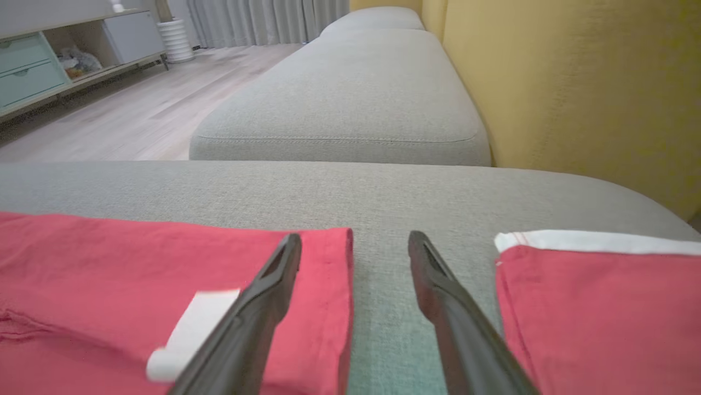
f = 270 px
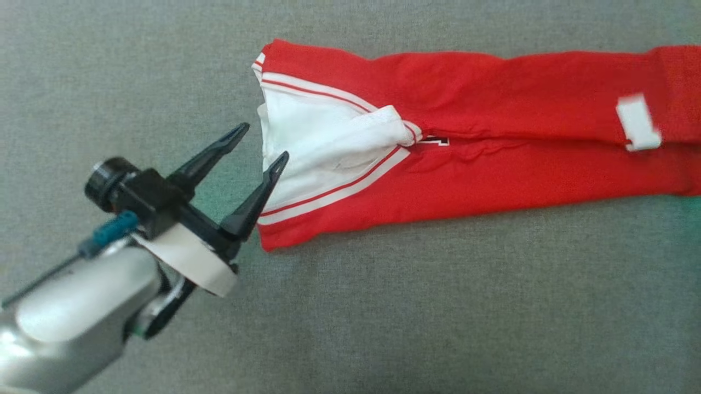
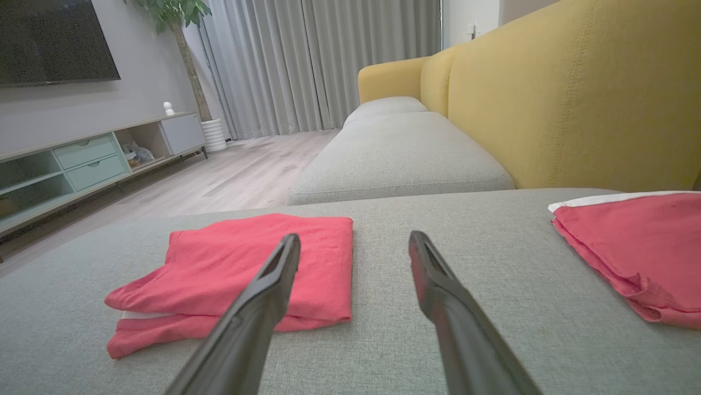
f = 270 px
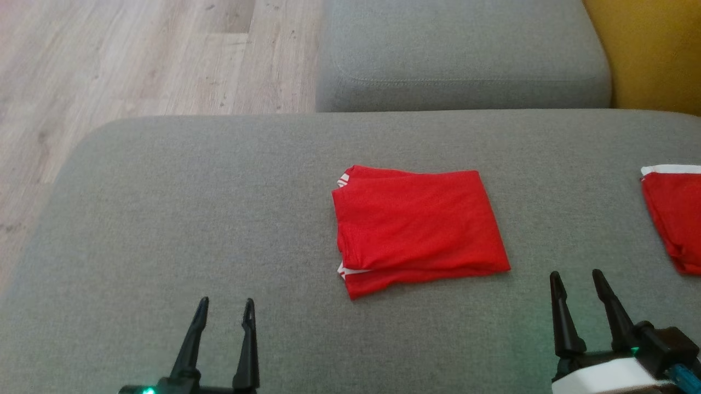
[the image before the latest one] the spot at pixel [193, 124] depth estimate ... 267.3cm
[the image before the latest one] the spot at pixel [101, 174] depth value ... 181.1cm
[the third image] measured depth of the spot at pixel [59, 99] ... 181.7cm
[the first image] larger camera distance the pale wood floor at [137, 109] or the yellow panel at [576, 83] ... the pale wood floor
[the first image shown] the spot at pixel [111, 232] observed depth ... 17.7cm
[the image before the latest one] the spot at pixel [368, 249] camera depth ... 31.0cm
